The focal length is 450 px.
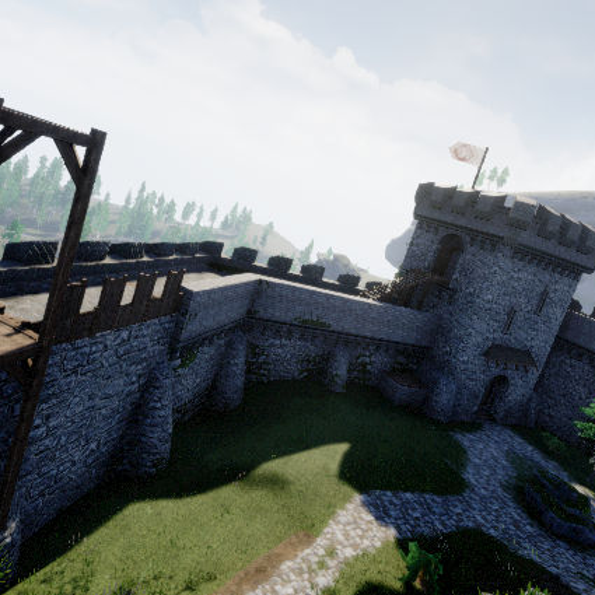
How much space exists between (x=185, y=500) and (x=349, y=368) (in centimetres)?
1726

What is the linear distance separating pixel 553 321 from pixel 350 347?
17563 millimetres

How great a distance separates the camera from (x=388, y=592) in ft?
55.7

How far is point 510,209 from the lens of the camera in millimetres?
32501

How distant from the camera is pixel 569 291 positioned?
124ft

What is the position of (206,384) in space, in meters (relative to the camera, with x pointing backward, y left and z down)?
(-28.19, 5.69, 5.30)

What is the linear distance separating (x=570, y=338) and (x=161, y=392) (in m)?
37.0

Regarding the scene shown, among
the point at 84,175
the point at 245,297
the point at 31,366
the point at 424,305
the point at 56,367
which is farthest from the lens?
the point at 424,305

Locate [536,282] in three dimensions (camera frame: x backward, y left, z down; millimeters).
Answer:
(-35518, -18496, -1309)

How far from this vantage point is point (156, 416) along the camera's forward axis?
69.7 feet

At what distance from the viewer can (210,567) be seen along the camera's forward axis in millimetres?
16633

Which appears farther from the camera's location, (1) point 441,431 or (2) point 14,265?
(1) point 441,431

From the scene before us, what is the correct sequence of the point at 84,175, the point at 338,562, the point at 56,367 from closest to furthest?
the point at 84,175 < the point at 56,367 < the point at 338,562

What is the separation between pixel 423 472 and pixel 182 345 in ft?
49.4

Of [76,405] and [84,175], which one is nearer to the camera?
[84,175]

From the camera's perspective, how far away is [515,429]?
3869cm

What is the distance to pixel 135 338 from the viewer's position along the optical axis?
1860 centimetres

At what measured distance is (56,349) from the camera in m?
14.5

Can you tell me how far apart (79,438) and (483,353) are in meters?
28.9

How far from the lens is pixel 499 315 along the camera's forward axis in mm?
34868

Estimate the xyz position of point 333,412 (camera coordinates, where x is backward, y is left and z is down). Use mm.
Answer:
(-30247, -2330, 7406)

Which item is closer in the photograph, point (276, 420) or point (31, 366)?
point (31, 366)

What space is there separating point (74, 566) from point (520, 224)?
31553 mm
